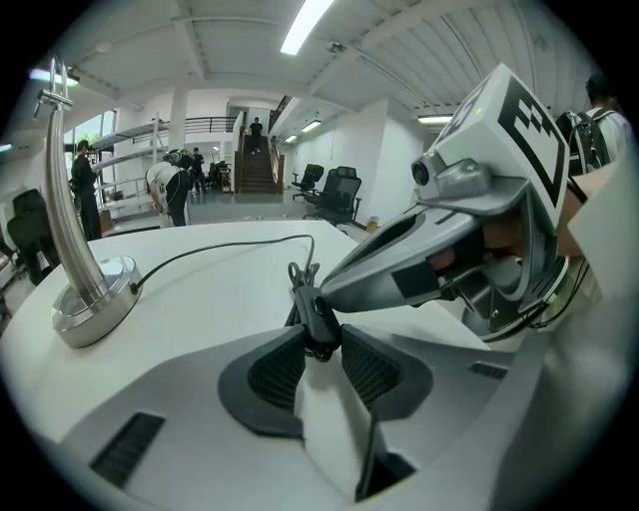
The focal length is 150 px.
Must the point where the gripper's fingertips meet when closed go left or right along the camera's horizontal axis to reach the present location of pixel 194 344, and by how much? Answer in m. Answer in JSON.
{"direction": "left", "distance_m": 0.120}

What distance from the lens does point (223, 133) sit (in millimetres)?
4187

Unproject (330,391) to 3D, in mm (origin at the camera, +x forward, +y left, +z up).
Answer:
(90, -8, -104)

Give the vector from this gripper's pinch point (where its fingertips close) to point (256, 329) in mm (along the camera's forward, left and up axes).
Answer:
(19, 69, -19)

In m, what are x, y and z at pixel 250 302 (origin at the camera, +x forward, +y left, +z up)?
(0.156, 0.078, -0.055)

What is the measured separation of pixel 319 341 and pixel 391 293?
56 millimetres

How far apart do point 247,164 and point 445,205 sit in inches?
223.34

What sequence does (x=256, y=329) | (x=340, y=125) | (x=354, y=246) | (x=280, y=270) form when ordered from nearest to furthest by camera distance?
(x=256, y=329) → (x=280, y=270) → (x=354, y=246) → (x=340, y=125)

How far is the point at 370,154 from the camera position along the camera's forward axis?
2582 mm

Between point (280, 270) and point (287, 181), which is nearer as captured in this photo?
point (280, 270)

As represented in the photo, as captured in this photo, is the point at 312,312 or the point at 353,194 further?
the point at 353,194

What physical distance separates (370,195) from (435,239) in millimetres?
3100

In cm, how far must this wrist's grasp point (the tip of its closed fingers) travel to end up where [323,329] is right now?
1.3

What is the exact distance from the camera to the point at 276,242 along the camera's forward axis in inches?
11.48

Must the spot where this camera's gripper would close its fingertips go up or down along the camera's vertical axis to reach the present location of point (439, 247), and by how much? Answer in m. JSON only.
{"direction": "up", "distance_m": 0.057}

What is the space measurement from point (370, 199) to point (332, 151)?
6.410 feet

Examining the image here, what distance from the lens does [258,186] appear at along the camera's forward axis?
4421 millimetres

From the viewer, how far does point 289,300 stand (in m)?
0.168

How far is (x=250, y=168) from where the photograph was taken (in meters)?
4.311

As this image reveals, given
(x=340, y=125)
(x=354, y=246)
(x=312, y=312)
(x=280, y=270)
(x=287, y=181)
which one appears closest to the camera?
(x=312, y=312)

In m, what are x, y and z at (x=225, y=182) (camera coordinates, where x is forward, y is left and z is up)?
(4.126, 3.050, 2.306)

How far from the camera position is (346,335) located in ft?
0.306

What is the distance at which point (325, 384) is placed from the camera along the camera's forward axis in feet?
0.310

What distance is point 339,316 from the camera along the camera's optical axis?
0.158 metres

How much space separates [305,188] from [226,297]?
4.096m

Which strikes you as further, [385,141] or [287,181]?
[287,181]

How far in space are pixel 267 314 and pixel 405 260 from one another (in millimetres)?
139
